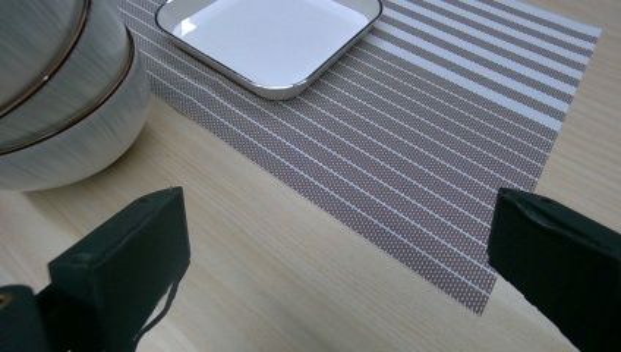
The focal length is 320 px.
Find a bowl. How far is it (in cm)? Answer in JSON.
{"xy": [60, 159], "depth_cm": 15.2}
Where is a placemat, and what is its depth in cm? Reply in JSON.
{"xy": [421, 128], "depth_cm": 22.5}
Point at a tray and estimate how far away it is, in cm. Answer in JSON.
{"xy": [270, 41], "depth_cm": 26.8}
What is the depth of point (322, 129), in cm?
22.3
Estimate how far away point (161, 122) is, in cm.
22.3
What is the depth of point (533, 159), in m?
0.214
